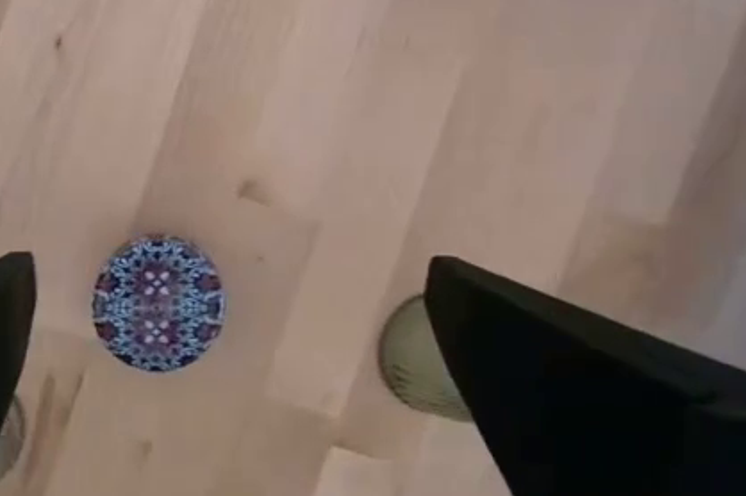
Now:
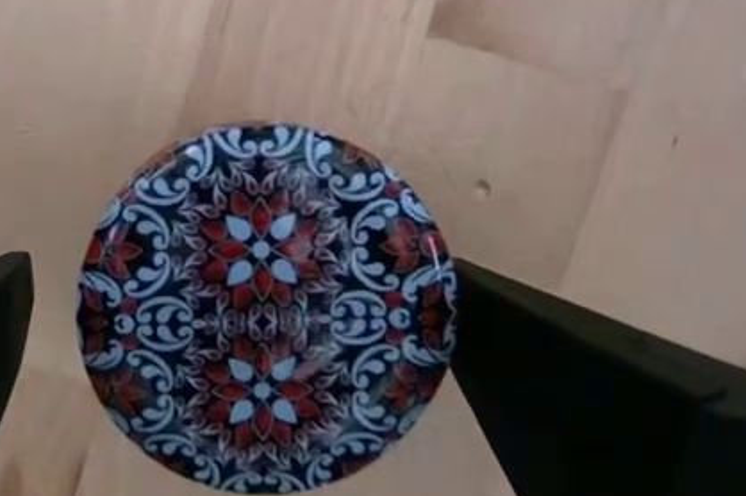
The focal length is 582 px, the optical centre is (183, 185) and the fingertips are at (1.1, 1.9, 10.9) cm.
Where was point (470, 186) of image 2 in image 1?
[255, 258]
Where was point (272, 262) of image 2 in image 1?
[160, 287]
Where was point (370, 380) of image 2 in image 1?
[193, 329]
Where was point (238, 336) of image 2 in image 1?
[148, 312]
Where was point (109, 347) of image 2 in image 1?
[103, 315]
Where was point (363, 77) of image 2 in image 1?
[209, 212]
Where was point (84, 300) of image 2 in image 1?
[96, 298]
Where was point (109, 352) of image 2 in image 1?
[103, 317]
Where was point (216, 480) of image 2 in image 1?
[139, 364]
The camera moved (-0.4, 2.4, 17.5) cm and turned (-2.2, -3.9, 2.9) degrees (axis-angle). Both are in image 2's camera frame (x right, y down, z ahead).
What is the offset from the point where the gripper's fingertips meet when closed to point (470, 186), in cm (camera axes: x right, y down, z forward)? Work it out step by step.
In image 1: (255, 258)
Lens distortion: small
Corrected for the turn = (255, 258) rotated by (2.2, 3.9, -2.9) degrees = (298, 231)
Disparity in x = 298 - 470 = -172 px
Pixels from centre = 298 - 183 = 115 px
Depth = (focal length * move right - pixels from centre * move ahead) / disparity = (582 * (-0.4) - 115 * 17.5) / (-172) = (-232.8 - 2012.5) / (-172) = -2245.3 / (-172) = 13.1 cm
Right of the camera = (x - centre x) * depth / focal length = (470 - 183) * 13.1 / 582 = 6.5 cm
Down from the camera = (y - centre y) * depth / focal length = (186 - 185) * 13.1 / 582 = 0.0 cm
Offset = (right, down, depth) - fingertips = (6.5, 0.0, 13.1) - (1.1, 1.9, 10.9) = (5.4, -1.9, 2.2) cm
Would closing now pinch that exact spot? no
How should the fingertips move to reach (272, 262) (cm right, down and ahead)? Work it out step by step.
In image 1: (160, 287)
Lens distortion: small
Corrected for the turn = (160, 287) rotated by (2.2, 3.9, -2.9) degrees = (204, 264)
Disparity in x = 204 - 272 = -68 px
Pixels from centre = 204 - 183 = 21 px
Depth = (focal length * move right - pixels from centre * move ahead) / disparity = (582 * (-0.4) - 21 * 17.5) / (-68) = (-232.8 - 367.5) / (-68) = -600.3 / (-68) = 8.8 cm
Right of the camera = (x - centre x) * depth / focal length = (272 - 183) * 8.8 / 582 = 1.3 cm
Down from the camera = (y - centre y) * depth / focal length = (262 - 185) * 8.8 / 582 = 1.2 cm
Offset = (right, down, depth) - fingertips = (1.3, 1.2, 8.8) - (1.1, 1.9, 10.9) = (0.2, -0.7, -2.1) cm
Would closing now pinch that exact spot? maybe
